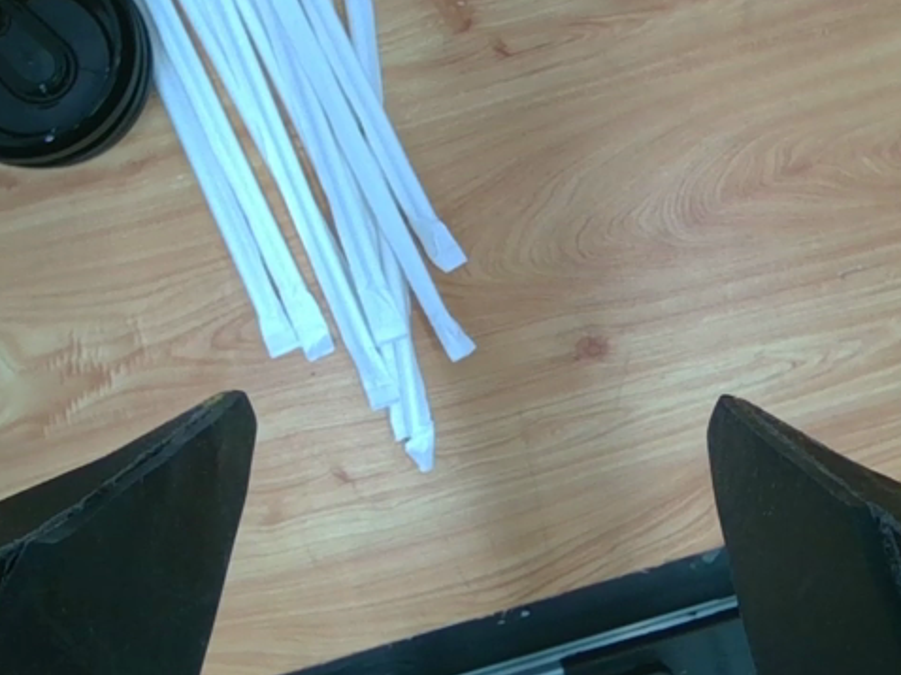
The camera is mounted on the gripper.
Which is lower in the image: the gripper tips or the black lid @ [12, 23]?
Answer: the gripper tips
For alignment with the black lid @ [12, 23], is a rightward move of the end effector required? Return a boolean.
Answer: false
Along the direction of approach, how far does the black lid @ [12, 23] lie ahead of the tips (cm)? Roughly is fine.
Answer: approximately 21 cm
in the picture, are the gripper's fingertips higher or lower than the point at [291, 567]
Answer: higher
